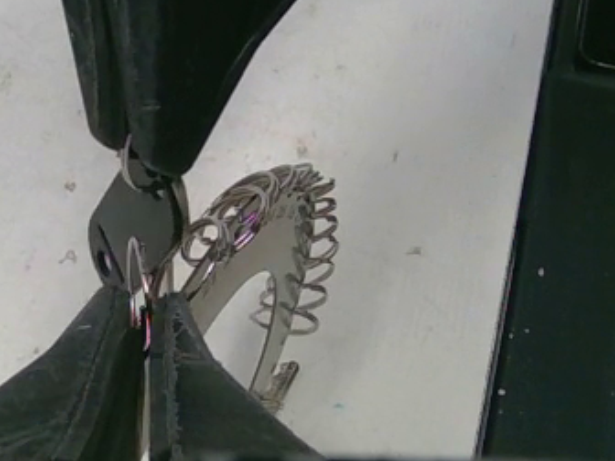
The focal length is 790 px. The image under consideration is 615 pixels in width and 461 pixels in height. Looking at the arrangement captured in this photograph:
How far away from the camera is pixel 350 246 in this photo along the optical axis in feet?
1.147

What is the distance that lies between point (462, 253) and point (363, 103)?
0.089 meters

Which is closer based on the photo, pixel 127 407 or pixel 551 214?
pixel 127 407

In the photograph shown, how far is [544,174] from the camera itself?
0.378m

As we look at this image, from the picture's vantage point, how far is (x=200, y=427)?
0.269 feet

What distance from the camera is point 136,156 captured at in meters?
0.142

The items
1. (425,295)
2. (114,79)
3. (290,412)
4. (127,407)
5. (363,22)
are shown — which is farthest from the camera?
(363,22)

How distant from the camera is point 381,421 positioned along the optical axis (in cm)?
31.2

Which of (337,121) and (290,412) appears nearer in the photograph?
(290,412)

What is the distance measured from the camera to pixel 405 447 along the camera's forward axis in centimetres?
30.8

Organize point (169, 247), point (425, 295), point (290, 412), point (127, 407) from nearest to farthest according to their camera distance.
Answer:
1. point (127, 407)
2. point (169, 247)
3. point (290, 412)
4. point (425, 295)

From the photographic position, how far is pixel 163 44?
121mm

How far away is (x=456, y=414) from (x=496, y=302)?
0.172 ft

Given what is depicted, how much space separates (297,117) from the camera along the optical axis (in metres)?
0.384

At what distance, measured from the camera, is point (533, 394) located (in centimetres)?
32.3

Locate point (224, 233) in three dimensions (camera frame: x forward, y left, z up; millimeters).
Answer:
(171, 18, -1)

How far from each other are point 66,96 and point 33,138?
0.029 m

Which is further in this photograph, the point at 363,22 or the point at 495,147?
the point at 363,22

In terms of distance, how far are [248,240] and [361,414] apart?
0.502 feet

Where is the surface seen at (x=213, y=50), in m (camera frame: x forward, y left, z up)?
(0.129, 0.016, 0.030)

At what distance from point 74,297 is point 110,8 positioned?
22.2cm

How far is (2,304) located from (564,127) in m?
0.269

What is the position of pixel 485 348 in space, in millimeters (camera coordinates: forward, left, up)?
(332, -69, -47)
